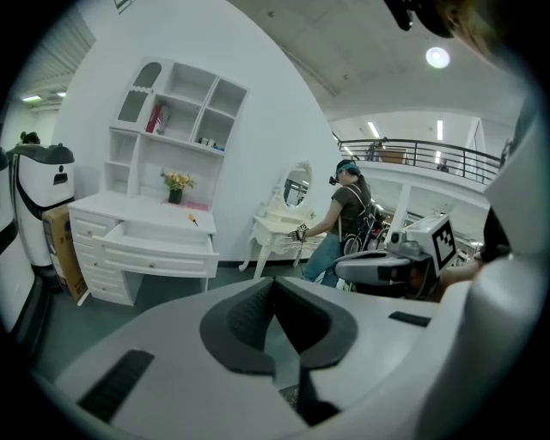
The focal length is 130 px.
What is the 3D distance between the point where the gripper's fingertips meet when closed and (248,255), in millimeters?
1582

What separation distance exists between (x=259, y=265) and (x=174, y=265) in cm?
89.5

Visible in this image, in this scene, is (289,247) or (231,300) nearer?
(231,300)

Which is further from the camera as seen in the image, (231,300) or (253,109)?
(253,109)

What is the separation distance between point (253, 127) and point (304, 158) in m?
0.82

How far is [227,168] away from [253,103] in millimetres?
778

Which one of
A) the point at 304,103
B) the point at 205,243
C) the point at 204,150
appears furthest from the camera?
the point at 304,103

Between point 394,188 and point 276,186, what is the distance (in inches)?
177.92

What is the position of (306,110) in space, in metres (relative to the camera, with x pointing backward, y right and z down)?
(-1.474, 0.446, -1.476)

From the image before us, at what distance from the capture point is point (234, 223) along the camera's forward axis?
1.46 metres

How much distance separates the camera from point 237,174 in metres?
1.31

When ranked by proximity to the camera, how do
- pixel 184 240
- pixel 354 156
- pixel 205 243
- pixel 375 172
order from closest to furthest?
pixel 184 240 < pixel 205 243 < pixel 375 172 < pixel 354 156

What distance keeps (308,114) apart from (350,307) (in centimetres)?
212.9

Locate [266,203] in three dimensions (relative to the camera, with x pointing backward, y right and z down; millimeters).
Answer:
(-1605, -92, -168)

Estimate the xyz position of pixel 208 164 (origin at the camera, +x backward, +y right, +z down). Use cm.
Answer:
(-113.9, -64.3, -51.0)

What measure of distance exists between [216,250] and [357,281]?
156.4 centimetres

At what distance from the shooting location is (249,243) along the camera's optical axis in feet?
5.07

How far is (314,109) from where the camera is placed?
5.048ft

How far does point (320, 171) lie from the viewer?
1941 mm

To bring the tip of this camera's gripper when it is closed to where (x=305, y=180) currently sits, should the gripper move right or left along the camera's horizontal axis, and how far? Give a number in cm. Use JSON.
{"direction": "right", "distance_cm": 45.5}

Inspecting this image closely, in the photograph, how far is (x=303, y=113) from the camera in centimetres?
146.6

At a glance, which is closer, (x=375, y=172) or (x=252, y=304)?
(x=252, y=304)

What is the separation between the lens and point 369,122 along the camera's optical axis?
3356 millimetres

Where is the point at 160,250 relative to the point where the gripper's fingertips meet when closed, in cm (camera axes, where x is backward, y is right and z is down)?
(-33.5, -50.0, 9.4)

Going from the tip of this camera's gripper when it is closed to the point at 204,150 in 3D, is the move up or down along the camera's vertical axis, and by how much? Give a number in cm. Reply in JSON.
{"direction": "up", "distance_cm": 61.9}

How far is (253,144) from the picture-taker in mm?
1296

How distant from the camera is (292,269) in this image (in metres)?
2.05
